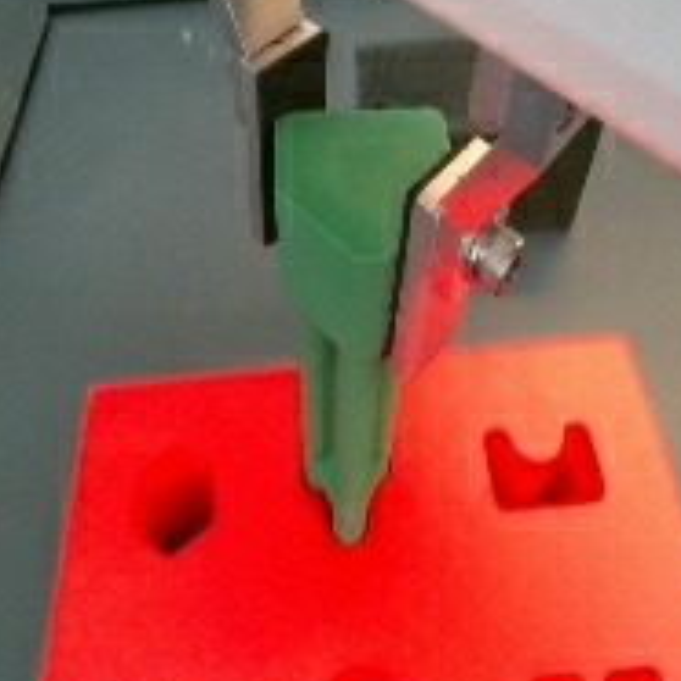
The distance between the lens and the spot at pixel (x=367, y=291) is 12.1 cm.
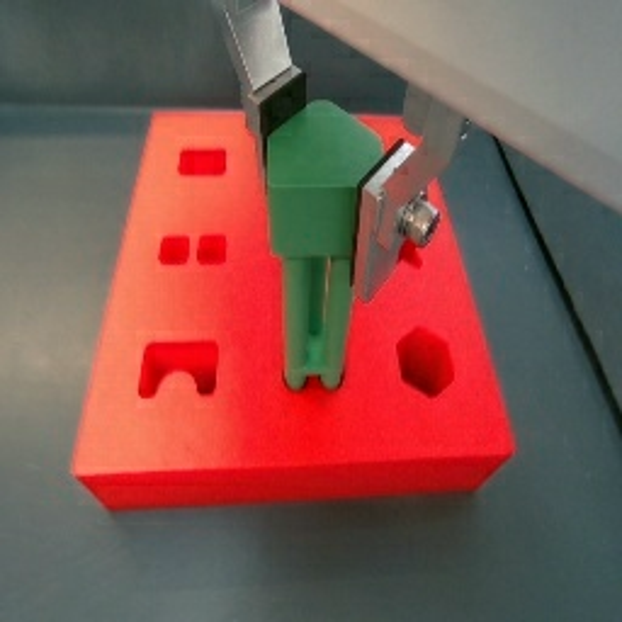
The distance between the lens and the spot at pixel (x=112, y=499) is 21.2 cm.
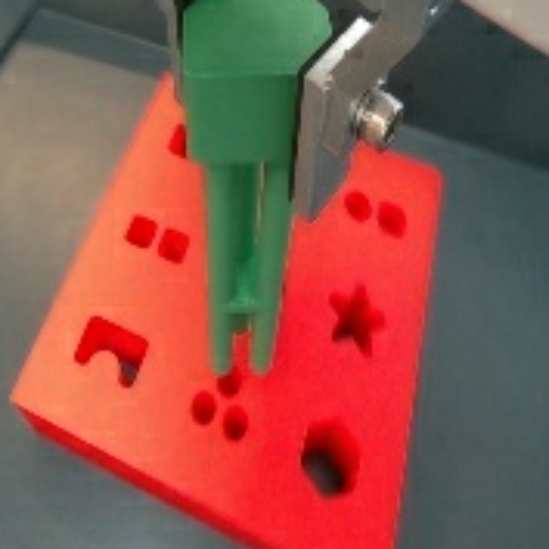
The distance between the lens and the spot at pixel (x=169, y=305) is 31.3 cm.
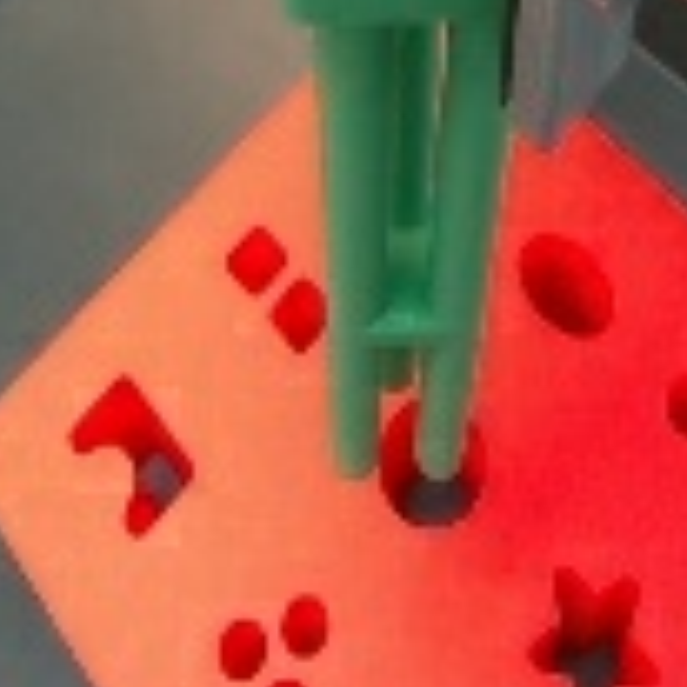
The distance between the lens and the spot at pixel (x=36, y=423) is 36.6 cm.
